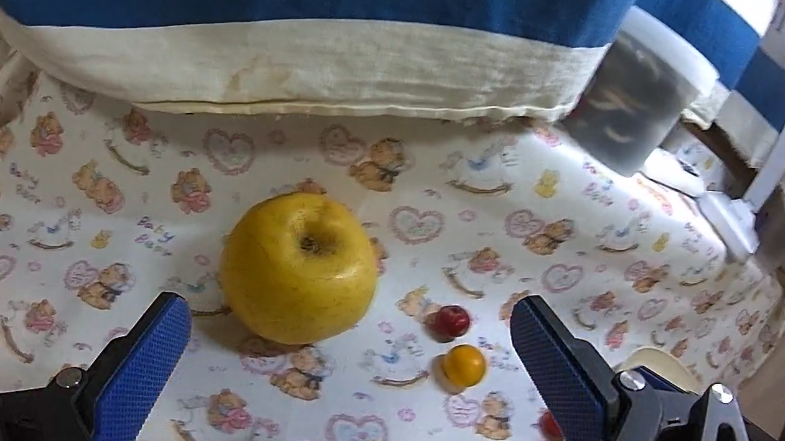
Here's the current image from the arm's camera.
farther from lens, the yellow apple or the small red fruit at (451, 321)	small red fruit
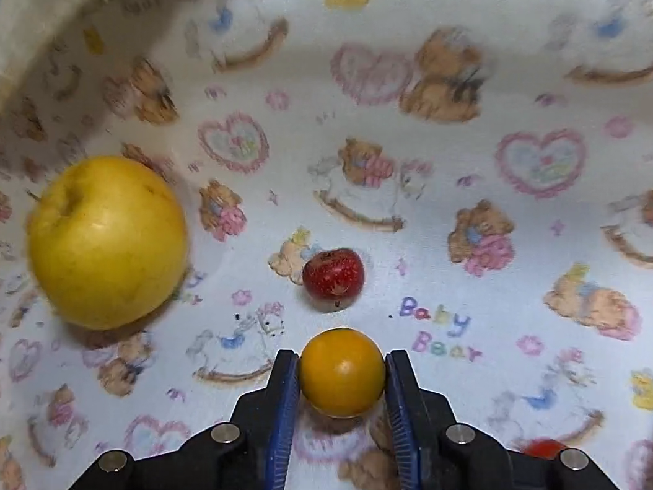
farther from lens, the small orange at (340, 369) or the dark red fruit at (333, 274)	dark red fruit
